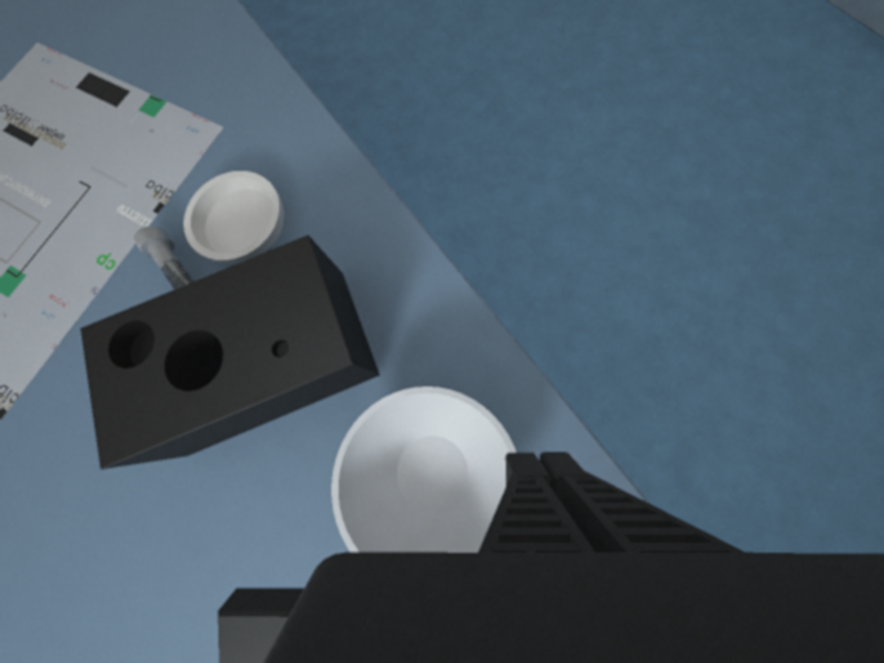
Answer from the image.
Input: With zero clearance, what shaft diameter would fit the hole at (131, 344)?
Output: 24 millimetres
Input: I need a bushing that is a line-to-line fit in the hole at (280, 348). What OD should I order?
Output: 9 millimetres
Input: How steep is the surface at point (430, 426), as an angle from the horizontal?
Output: 49°
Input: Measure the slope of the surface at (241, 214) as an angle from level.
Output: 0°
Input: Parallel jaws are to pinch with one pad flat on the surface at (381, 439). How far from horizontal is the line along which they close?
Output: 38°
